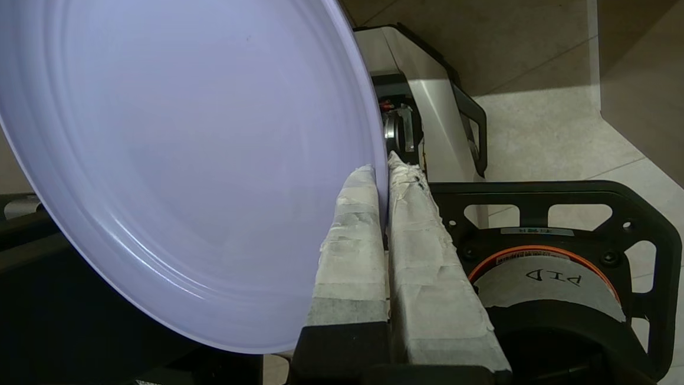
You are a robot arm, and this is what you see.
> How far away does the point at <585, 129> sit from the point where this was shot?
33.7 inches
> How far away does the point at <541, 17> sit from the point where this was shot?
31.5 inches
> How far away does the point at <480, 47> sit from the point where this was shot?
34.1 inches
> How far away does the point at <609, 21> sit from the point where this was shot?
27.6 inches
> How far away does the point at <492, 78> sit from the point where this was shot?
34.8 inches
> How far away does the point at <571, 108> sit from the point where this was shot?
33.4 inches
